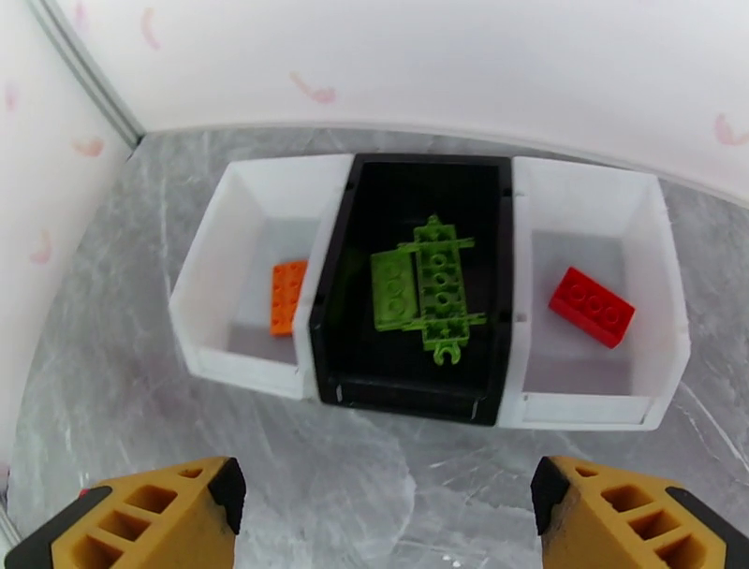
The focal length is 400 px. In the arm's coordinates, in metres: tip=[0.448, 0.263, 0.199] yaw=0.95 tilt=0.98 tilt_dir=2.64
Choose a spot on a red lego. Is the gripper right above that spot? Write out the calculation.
Red lego: pixel (591, 306)
Spot straight below the gripper: (434, 480)
Gap right in the picture ≈ 0.127 m
Gap up in the picture ≈ 0.110 m
Picture right, in the arm's axes = (cos(yaw), sin(yaw)) = (cos(0.95), sin(0.95)) = (0.582, 0.813)
Picture up, in the arm's axes = (-sin(yaw), cos(yaw)) = (-0.813, 0.582)
Move = gap right · picture right + gap up · picture up = 0.127 · (0.582, 0.813) + 0.110 · (-0.813, 0.582) = (-0.016, 0.167) m
Target = tip + move = (0.448, 0.263) + (-0.016, 0.167) = (0.432, 0.430) m
Length of the move = √((-0.016)² + 0.167²) = 0.168 m
Lined up (within 0.02 m)? 0.168 ≥ 0.02, so no
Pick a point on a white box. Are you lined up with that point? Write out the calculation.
White box: pixel (655, 281)
Spot straight below the gripper: (434, 480)
Gap right in the picture ≈ 0.170 m
Gap up in the picture ≈ 0.108 m
Picture right, in the arm's axes = (cos(yaw), sin(yaw)) = (cos(0.95), sin(0.95)) = (0.582, 0.813)
Picture up, in the arm's axes = (-sin(yaw), cos(yaw)) = (-0.813, 0.582)
Move = gap right · picture right + gap up · picture up = 0.170 · (0.582, 0.813) + 0.108 · (-0.813, 0.582) = (0.011, 0.201) m
Target = tip + move = (0.448, 0.263) + (0.011, 0.201) = (0.459, 0.464) m
Length of the move = √(0.011² + 0.201²) = 0.201 m
Lined up (within 0.02 m)? 0.201 ≥ 0.02, so no
